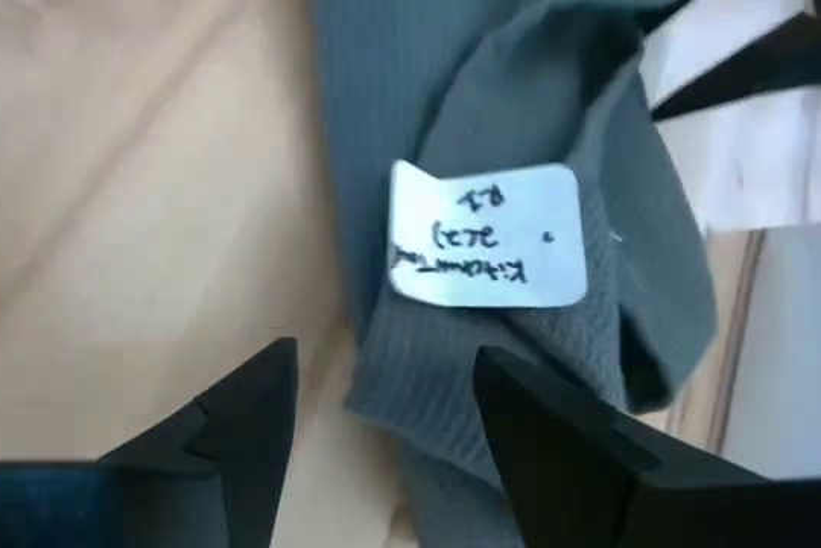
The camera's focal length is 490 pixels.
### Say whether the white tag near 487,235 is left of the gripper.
no

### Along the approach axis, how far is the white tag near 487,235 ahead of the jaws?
1.7 in

